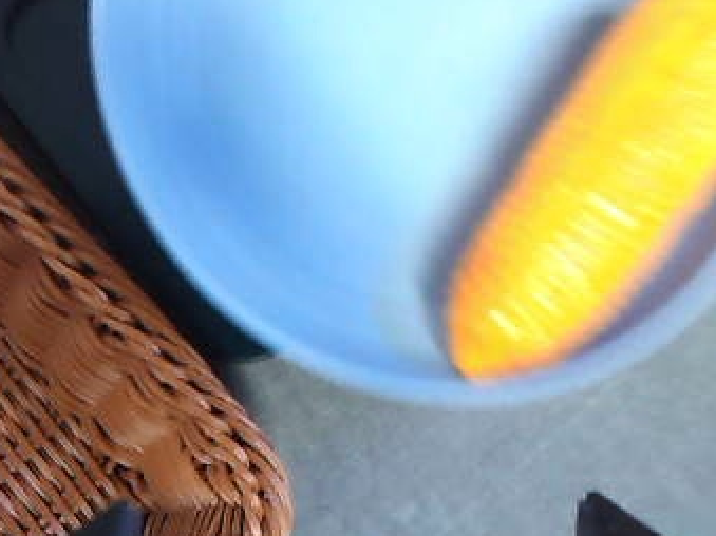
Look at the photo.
**Question:** Taking the orange-yellow corn as reference, does the light-blue plate at <303, 60> lie to the right or left of it in the picture?
**Answer:** Left.

**Question:** To get to the light-blue plate at <303, 60>, does the orange-yellow corn need to travel up or down in the frame?
**Answer:** Up.

